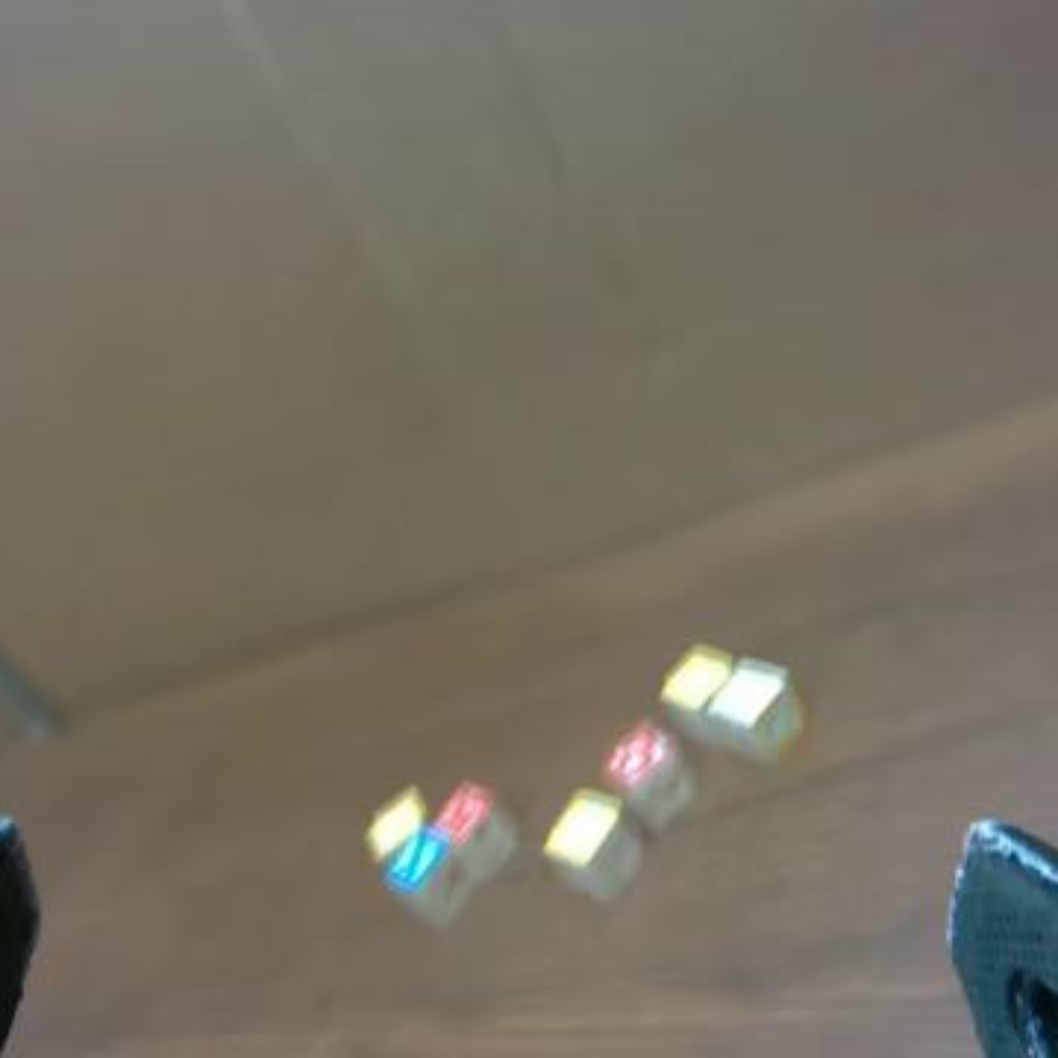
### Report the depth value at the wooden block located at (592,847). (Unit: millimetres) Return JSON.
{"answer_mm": 444}

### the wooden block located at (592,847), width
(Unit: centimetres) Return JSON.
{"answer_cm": 4.3}

